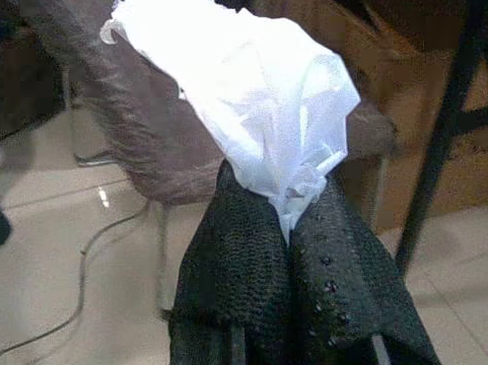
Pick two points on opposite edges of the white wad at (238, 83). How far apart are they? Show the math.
True size ≈ 2.7 cm
Opposite edges: (200, 118), (300, 27)
Size in the image = √((300 − 200)² + (118 − 27)²) = 135 px
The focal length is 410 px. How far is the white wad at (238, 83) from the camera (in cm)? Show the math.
Distance = focal length × true size / size in the image = 410 × 2.7 / 135 = 8.2 cm
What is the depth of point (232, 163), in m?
0.07
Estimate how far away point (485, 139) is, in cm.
89.7
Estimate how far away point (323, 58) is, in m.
0.08
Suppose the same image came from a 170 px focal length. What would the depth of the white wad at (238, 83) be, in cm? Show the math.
Distance = focal length × true size / size in the image = 170 × 2.7 / 135 = 3.4 cm
